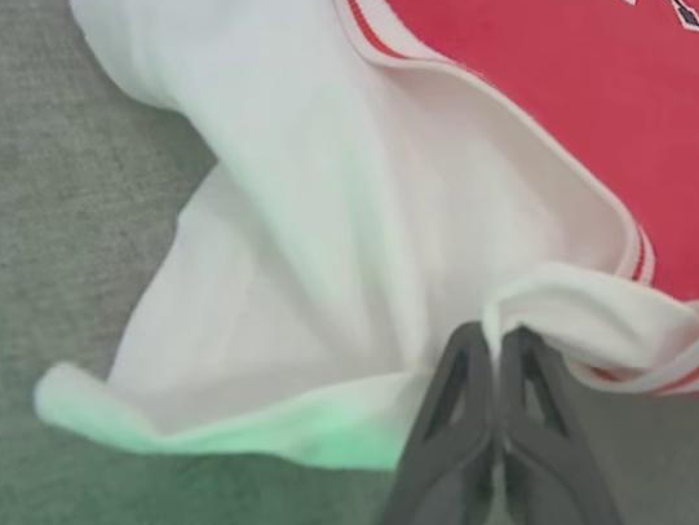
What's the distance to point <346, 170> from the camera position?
117 mm
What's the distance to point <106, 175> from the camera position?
124 mm
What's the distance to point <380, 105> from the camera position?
126 mm
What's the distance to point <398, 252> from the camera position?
112 mm
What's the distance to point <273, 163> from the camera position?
116 mm
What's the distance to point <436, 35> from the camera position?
157 mm
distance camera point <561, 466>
69 mm
